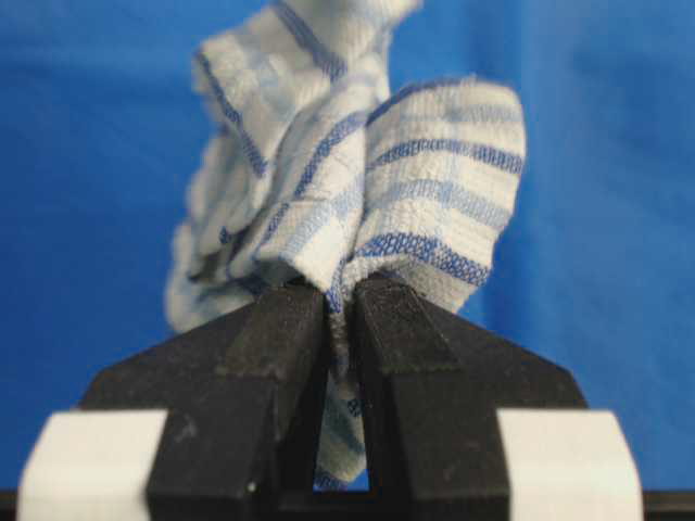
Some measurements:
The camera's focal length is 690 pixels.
* **the surface at (494, 413) camera range (millimeters):** 83
* **closest to lens, the surface at (278, 364) or the surface at (169, 201):** surface at (278, 364)
* **the surface at (257, 306) distance from viewpoint (millimeters):** 126
* **line length the surface at (604, 92) to the surface at (257, 306) (millimeters):** 347
* **nearer item, the surface at (417, 286) vs the surface at (544, 17):** surface at (417, 286)
